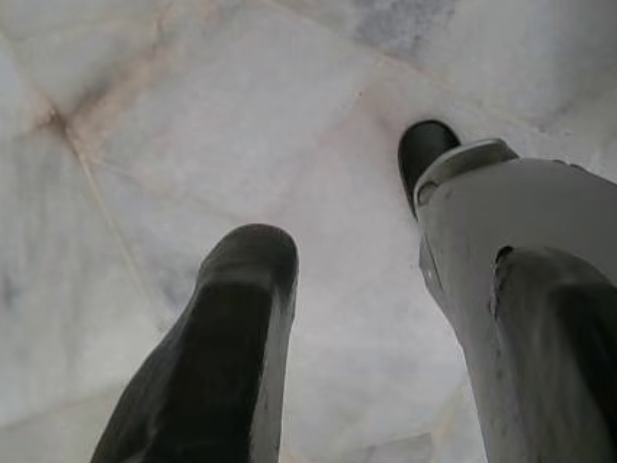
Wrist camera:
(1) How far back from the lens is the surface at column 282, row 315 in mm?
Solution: It's 78 mm away.
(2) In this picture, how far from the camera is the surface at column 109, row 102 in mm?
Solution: It's about 667 mm away.
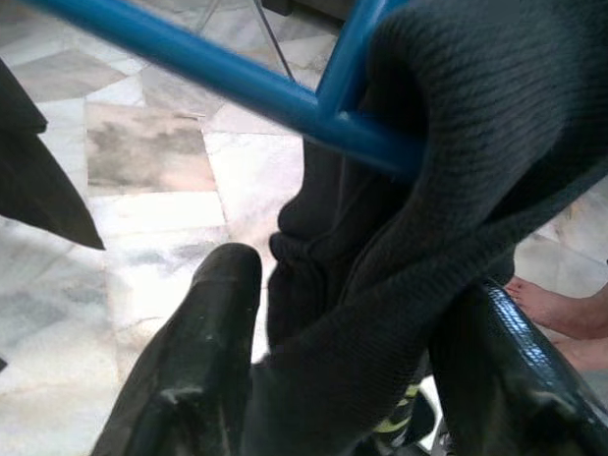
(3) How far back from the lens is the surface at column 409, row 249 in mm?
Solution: It's 66 mm away.
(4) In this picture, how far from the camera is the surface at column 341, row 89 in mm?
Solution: It's about 68 mm away.
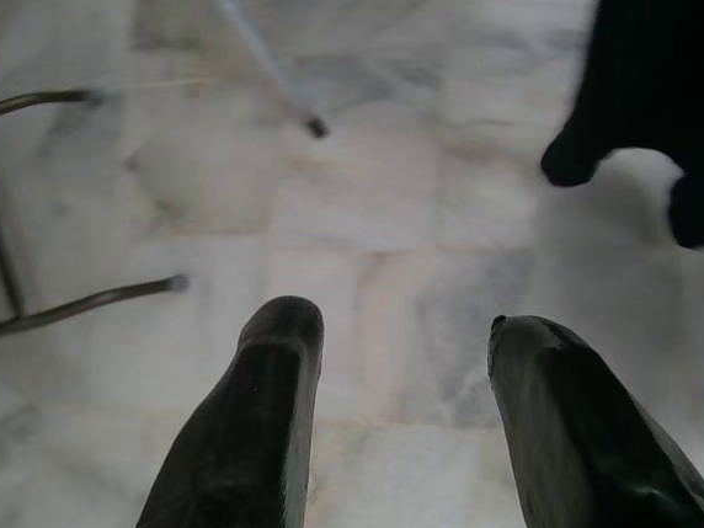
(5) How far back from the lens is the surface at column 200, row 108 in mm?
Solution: It's 933 mm away.
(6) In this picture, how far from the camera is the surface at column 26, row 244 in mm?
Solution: It's about 957 mm away.
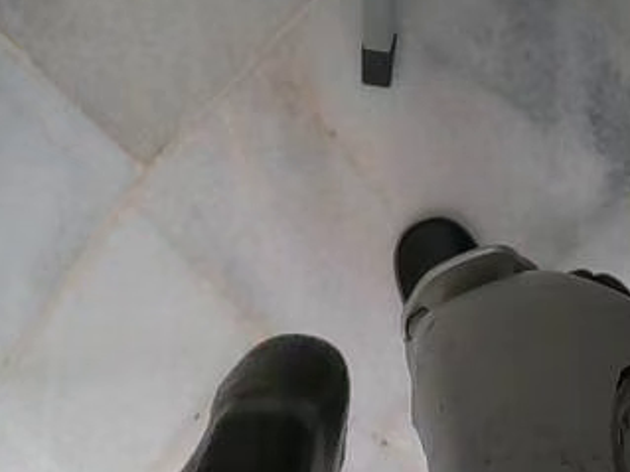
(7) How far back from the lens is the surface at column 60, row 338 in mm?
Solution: It's 672 mm away.
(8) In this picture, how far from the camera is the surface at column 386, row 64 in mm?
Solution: It's about 603 mm away.
